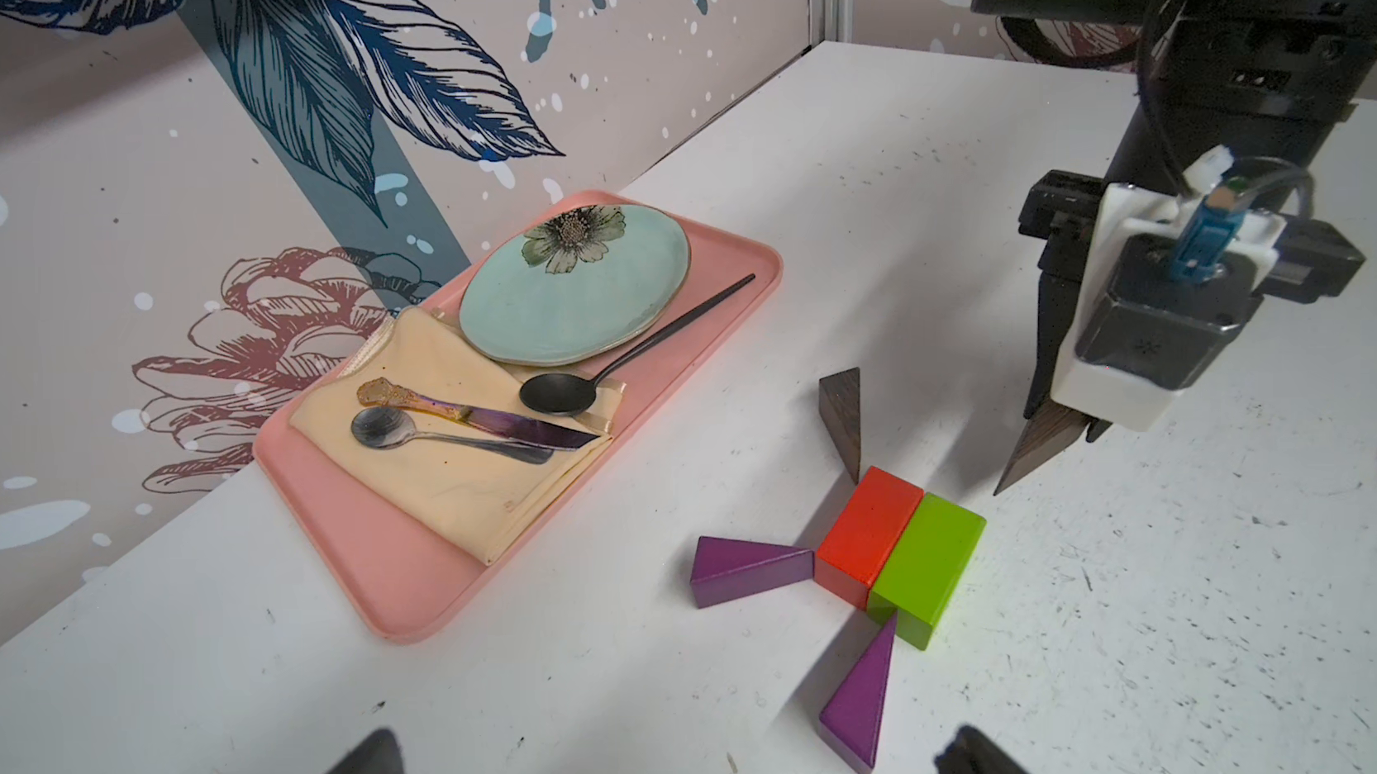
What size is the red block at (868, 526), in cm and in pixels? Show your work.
True span ≈ 6.4 cm
Opposite edges: (834, 592), (895, 477)
Apparent span = √((895 − 834)² + (592 − 477)²) = 130 px
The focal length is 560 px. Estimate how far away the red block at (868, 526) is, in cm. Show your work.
Depth = focal length × true span / apparent span = 560 × 6.4 / 130 = 27.6 cm
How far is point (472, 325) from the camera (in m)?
0.451
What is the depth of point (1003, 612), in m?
0.269
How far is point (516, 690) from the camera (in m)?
0.293
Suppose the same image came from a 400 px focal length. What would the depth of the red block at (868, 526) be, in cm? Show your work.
Depth = focal length × true span / apparent span = 400 × 6.4 / 130 = 19.7 cm
